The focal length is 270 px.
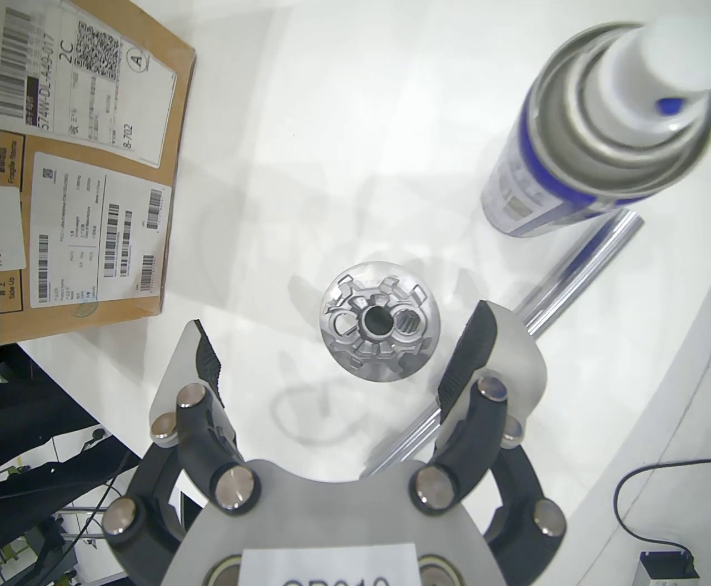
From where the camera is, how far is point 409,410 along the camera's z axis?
0.630ft

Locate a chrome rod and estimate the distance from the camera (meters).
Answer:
[580, 264], 0.137 meters

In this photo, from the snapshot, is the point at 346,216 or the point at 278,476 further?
the point at 346,216

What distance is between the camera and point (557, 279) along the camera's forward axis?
14.5 cm

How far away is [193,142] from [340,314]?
21.4 centimetres

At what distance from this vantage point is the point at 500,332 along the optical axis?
0.080 m

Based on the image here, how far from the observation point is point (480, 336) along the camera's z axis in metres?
0.086

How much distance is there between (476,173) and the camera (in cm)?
15.4

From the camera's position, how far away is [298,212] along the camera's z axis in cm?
19.9

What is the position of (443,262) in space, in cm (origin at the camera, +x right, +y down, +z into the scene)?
(6.0, -2.1, 16.9)

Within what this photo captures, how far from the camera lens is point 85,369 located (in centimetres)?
33.8

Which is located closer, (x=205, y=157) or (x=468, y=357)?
(x=468, y=357)

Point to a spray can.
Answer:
(582, 138)

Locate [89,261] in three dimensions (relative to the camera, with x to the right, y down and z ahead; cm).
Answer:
(-19.3, -2.9, 19.3)

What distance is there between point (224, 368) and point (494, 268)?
0.774ft

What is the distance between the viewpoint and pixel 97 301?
0.206m

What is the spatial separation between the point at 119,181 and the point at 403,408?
27.0 centimetres

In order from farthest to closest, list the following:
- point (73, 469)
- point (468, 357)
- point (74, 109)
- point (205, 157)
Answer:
point (73, 469)
point (205, 157)
point (74, 109)
point (468, 357)

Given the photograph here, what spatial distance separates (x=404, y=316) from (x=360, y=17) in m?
0.198
